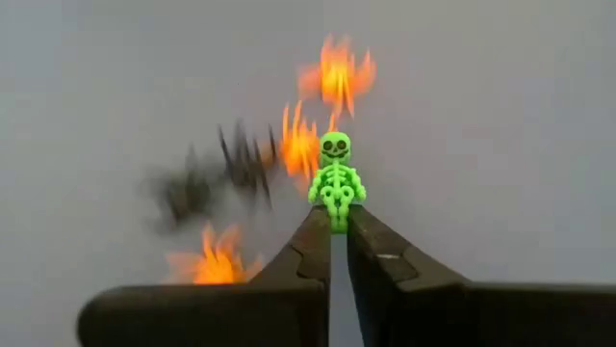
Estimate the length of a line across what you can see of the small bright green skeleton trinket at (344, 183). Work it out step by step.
Physical span ≈ 1.7 cm
Endpoints: (315, 177), (364, 188)
Apparent span = √((364 − 315)² + (188 − 177)²) = 50 px
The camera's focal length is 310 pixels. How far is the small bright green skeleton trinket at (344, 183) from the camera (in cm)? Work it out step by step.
Depth = focal length × physical span / apparent span = 310 × 1.7 / 50 = 10.5 cm
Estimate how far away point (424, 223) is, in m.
0.12
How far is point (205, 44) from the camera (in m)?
0.15
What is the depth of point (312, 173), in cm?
12.6
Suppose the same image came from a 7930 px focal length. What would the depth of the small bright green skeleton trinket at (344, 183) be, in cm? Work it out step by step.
Depth = focal length × physical span / apparent span = 7930 × 1.7 / 50 = 269.6 cm
